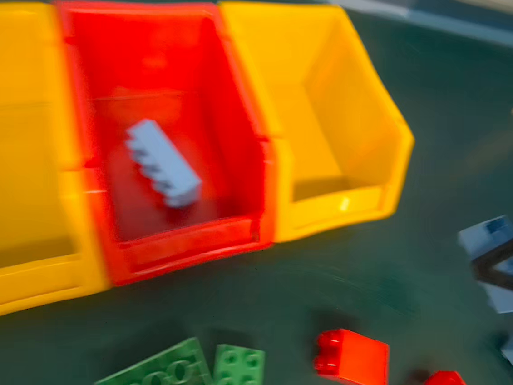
0.05 meters wide hole, the red bin pass or not
Format: JSON

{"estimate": false}

What's the overall length of the red bin? I need it in metres. Format: JSON

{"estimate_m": 0.181}

What's the depth to the red bin? I need it in metres. Format: JSON

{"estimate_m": 0.251}

